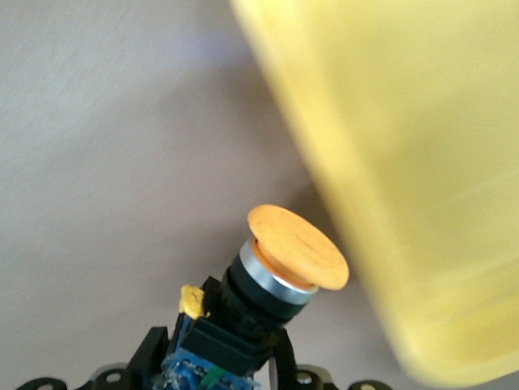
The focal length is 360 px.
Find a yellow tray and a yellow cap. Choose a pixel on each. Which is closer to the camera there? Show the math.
Yellow tray: at (406, 93), depth ≈ 17.1 cm
Yellow cap: at (291, 247), depth ≈ 11.8 cm
Depths: 11.8 < 17.1
Answer: yellow cap
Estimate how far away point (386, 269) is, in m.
0.195
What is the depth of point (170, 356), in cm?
12.9
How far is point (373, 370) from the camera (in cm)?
23.4
